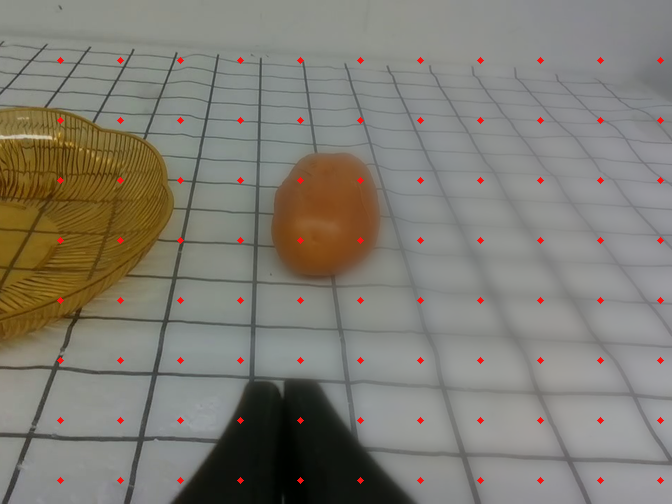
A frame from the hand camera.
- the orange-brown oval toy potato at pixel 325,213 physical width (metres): 0.063
